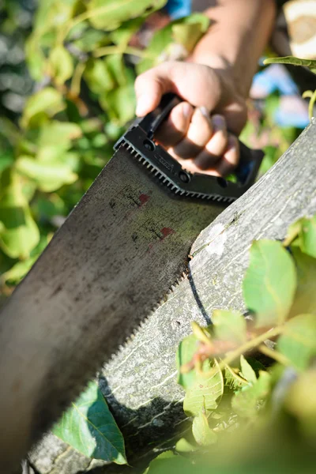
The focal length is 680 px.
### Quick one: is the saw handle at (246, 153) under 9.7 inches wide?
yes

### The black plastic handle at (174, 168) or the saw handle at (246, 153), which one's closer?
the black plastic handle

